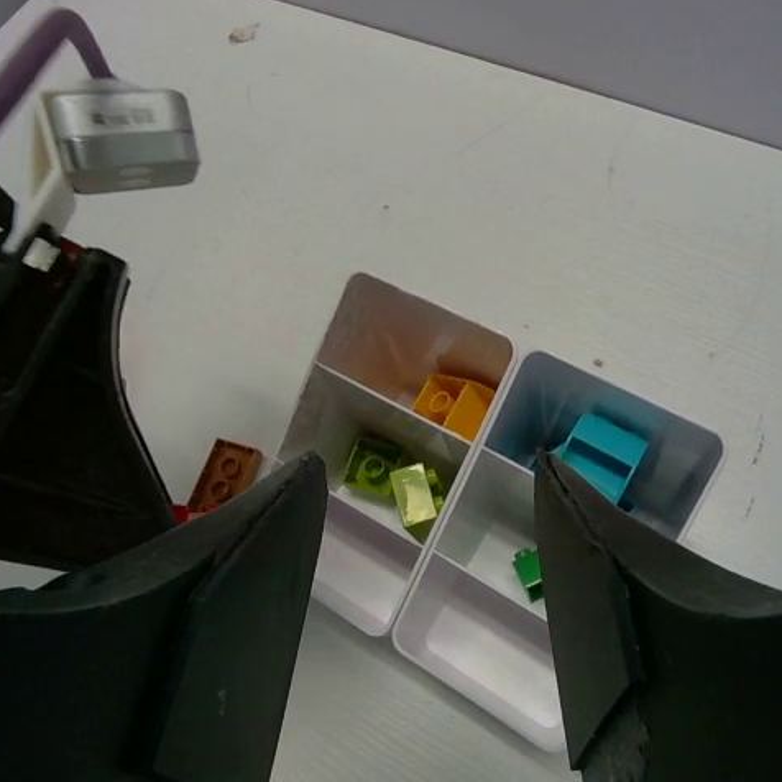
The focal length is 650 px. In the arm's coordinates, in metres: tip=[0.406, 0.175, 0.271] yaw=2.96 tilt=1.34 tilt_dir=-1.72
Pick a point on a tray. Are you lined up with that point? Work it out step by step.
Tray: at (496, 626)
Spot straight below the gripper: (492, 592)
Error right in the picture: about -0.004 m
Error up in the picture: about -0.008 m
Picture right, in the arm's axes = (cos(yaw), sin(yaw)) = (cos(2.96), sin(2.96)) = (-0.984, 0.181)
Picture up, in the arm's axes = (-sin(yaw), cos(yaw)) = (-0.181, -0.984)
Move = error right * picture right + error up * picture up = -0.004 * (-0.984, 0.181) + (-0.008) * (-0.181, -0.984) = (0.005, 0.007) m
New position = tip + move = (0.406, 0.175) + (0.005, 0.007) = (0.411, 0.182) m
Length of the move = sqrt(0.005^2 + 0.007^2) = 0.009 m
Lined up (within 0.02 m)? 0.009 < 0.02, so yes
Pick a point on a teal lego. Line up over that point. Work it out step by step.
Teal lego: at (607, 450)
Spot straight below the gripper: (492, 592)
Error right in the picture: about 0.055 m
Error up in the picture: about 0.052 m
Picture right, in the arm's axes = (cos(yaw), sin(yaw)) = (cos(2.96), sin(2.96)) = (-0.984, 0.181)
Picture up, in the arm's axes = (-sin(yaw), cos(yaw)) = (-0.181, -0.984)
Move = error right * picture right + error up * picture up = 0.055 * (-0.984, 0.181) + 0.052 * (-0.181, -0.984) = (-0.064, -0.041) m
New position = tip + move = (0.406, 0.175) + (-0.064, -0.041) = (0.342, 0.134) m
Length of the move = sqrt((-0.064)^2 + (-0.041)^2) = 0.076 m
Lined up before the move (within 0.02 m)? 0.076 >= 0.02, so no
